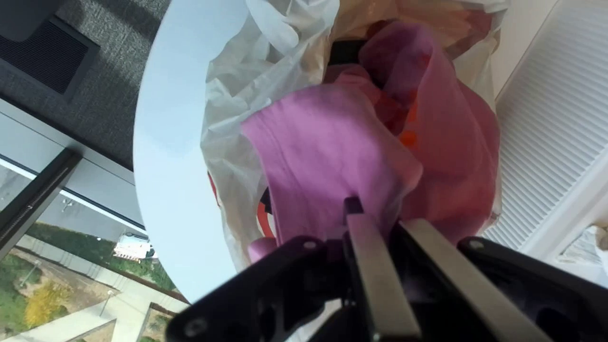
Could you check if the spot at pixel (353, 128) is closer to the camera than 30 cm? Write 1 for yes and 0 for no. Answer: 1
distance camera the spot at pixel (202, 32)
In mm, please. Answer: roughly 379 mm
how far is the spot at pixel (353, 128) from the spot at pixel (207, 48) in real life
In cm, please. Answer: roughly 29.6 cm
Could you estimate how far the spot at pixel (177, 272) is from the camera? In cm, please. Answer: roughly 57.5 cm
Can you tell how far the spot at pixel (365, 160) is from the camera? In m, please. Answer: roughly 0.146 m
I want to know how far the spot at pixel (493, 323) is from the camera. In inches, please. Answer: roughly 3.0 in
